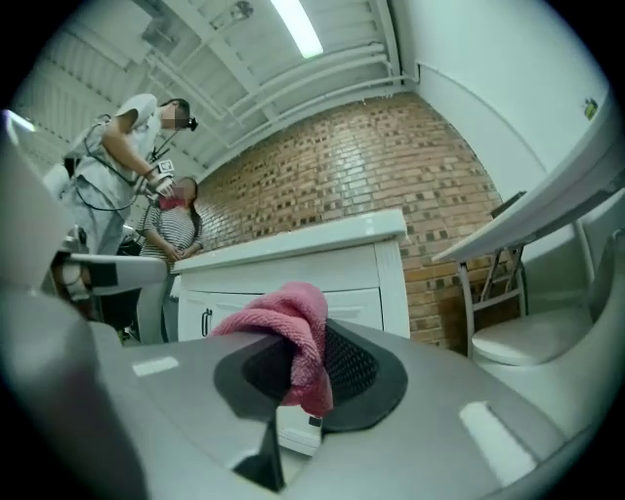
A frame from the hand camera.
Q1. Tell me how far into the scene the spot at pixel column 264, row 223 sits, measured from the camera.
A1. 111.8 centimeters

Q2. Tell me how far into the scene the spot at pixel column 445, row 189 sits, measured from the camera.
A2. 65.9 centimeters

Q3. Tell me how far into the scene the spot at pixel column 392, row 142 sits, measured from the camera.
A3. 88.5 centimeters

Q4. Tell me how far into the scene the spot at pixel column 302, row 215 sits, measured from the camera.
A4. 99.8 centimeters

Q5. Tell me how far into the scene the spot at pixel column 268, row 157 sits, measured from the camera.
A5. 135.2 centimeters

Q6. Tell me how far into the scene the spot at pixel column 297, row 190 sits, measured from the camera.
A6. 107.1 centimeters

